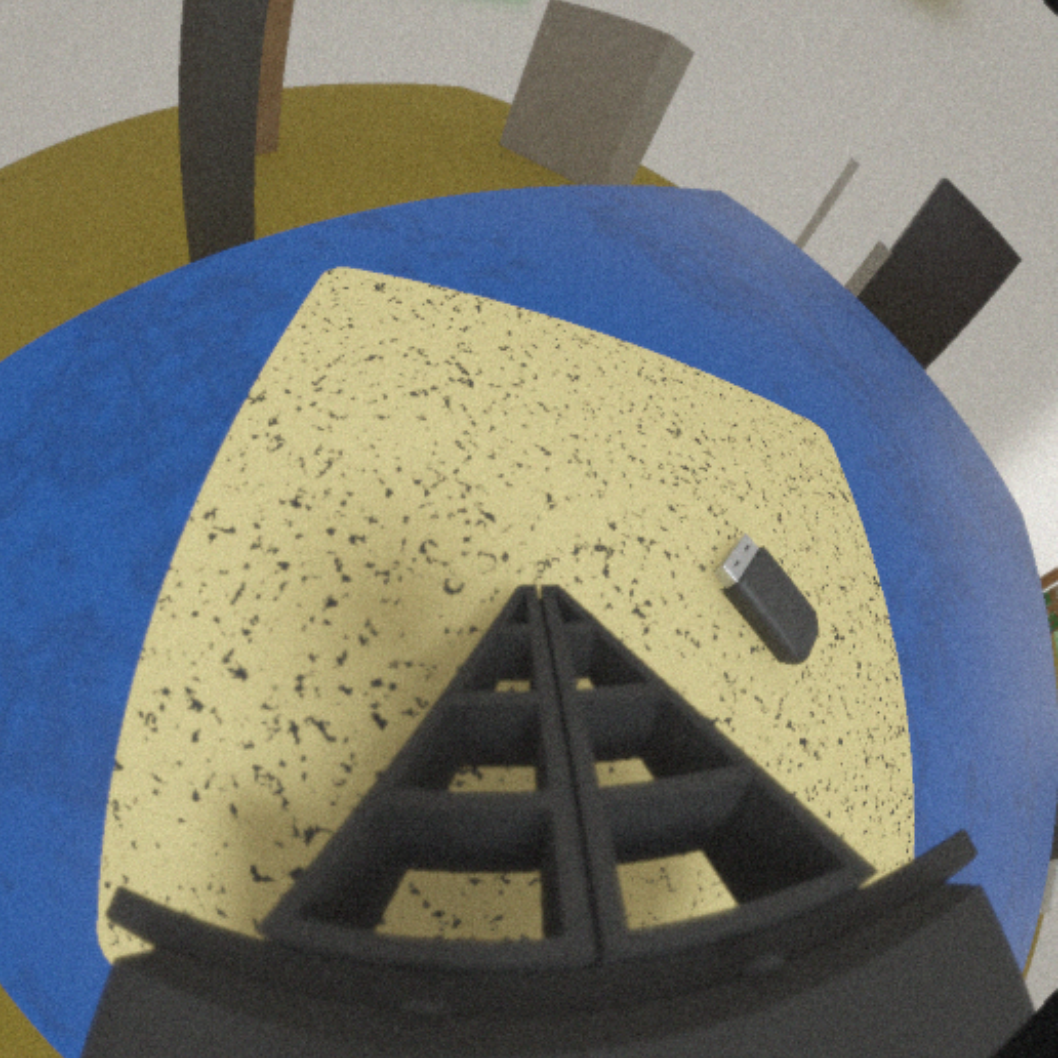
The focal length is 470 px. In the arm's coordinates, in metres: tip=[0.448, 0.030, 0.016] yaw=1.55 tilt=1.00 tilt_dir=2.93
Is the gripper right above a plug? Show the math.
Plug: pixel (767, 601)
Where the gripper would land if lowered vertically: (524, 612)
Offset right in the image ~ 0.083 m
Offset up in the image ~ 0.003 m
Image right, in the arm's axes = (cos(yaw), sin(yaw)) = (cos(1.55), sin(1.55)) = (0.021, 1.000)
Image up, in the arm's axes = (-sin(yaw), cos(yaw)) = (-1.000, 0.021)
Move = offset right * image right + offset up * image up = 0.083 * (0.021, 1.000) + 0.003 * (-1.000, 0.021) = (-0.001, 0.083) m
Goal = tip + move = (0.448, 0.030) + (-0.001, 0.083) = (0.447, 0.113) m
Distance to move = sqrt((-0.001)**2 + 0.083**2) = 0.083 m
Lined up (within 0.02 m)? 0.083 >= 0.02, so no
